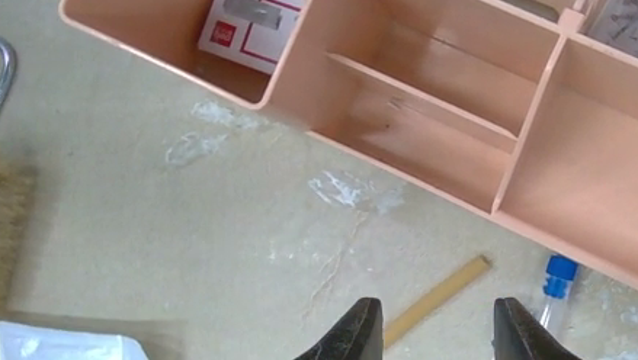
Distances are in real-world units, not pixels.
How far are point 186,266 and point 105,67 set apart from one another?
0.11 metres

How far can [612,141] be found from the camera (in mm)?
235

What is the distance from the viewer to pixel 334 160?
0.986ft

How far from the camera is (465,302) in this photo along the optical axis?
275mm

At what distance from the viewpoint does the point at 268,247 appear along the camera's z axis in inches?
12.11

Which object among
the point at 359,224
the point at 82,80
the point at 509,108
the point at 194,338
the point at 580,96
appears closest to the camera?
the point at 580,96

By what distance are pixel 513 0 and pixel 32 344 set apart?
28.3 centimetres

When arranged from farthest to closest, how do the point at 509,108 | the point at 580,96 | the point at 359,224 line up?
1. the point at 359,224
2. the point at 509,108
3. the point at 580,96

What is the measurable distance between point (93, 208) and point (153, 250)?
0.04 m

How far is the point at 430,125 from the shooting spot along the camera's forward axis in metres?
0.28

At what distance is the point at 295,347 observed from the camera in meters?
0.30

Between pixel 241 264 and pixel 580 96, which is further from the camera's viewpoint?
pixel 241 264

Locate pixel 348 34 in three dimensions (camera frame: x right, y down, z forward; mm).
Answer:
(12, -55, 249)

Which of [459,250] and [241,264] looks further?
[241,264]

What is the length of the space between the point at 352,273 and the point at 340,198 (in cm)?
3.5

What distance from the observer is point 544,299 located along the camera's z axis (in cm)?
26.2

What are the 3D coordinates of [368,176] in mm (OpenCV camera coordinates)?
(24, -1, 295)

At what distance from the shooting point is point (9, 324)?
34.1cm

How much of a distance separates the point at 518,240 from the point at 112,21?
18.4 cm

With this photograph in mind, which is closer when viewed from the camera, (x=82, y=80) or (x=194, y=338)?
(x=194, y=338)

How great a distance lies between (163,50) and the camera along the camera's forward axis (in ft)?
0.97

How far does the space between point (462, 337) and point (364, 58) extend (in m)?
0.13

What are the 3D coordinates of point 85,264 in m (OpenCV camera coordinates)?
(-0.114, 0.044, 0.338)
